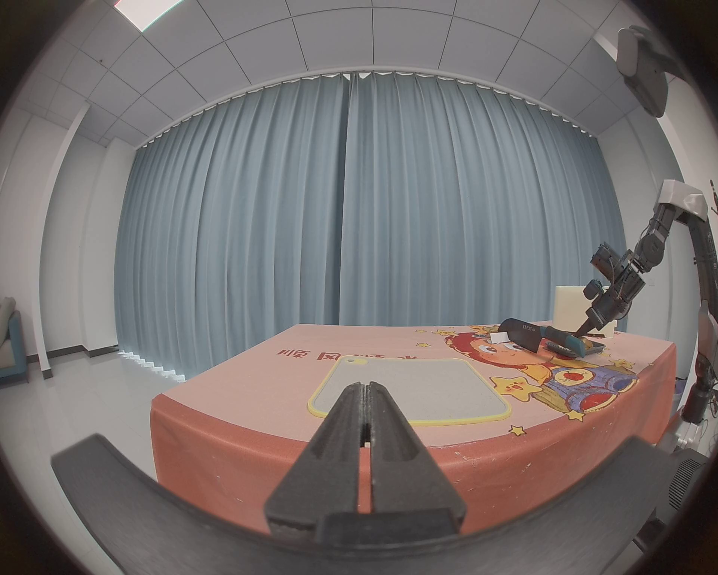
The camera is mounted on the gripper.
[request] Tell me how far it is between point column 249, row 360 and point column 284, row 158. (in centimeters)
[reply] ~142.9 centimeters
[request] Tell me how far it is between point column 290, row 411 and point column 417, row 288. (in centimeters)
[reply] ~109.8 centimeters
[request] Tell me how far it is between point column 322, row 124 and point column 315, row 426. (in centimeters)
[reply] ~176.0 centimeters
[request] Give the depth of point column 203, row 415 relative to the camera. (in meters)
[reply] ~0.159 meters
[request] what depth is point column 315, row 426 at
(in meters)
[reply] ~0.177 meters
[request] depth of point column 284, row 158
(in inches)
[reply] ~47.8 inches
